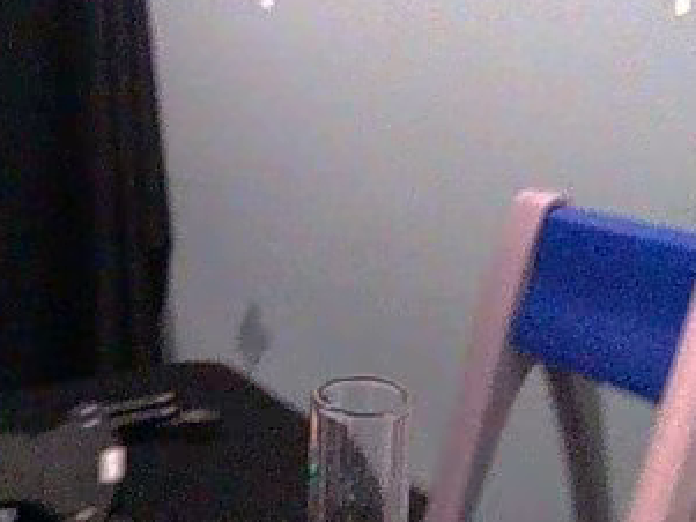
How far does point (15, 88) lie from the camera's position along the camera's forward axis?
969 mm

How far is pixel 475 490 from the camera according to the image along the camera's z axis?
437 millimetres

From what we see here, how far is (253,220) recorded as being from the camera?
889 millimetres

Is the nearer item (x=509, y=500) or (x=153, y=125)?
(x=509, y=500)

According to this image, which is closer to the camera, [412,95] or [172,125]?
[412,95]

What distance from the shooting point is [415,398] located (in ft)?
2.332

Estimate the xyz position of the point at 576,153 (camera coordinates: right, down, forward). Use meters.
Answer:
(0.134, -0.063, 0.543)

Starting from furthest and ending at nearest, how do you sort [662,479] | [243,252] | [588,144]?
[243,252] → [588,144] → [662,479]

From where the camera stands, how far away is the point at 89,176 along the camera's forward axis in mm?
1021

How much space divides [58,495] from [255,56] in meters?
0.513

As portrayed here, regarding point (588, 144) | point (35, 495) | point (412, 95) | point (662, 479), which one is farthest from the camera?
point (412, 95)

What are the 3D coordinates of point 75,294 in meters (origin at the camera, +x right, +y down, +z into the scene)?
(-0.319, 0.039, 1.051)

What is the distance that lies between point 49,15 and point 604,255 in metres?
0.773

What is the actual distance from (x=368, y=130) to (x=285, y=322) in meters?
0.234

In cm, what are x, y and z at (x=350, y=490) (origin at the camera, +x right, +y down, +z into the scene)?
(0.0, 3.5, 13.8)

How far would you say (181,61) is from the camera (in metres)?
0.970

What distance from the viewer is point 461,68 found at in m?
0.615

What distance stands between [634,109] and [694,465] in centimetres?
24.6

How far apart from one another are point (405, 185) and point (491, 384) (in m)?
0.286

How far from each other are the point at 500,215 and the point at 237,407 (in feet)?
1.245

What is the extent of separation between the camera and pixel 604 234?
0.392 meters

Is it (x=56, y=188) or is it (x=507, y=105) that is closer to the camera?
(x=507, y=105)

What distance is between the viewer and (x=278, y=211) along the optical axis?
2.782 ft
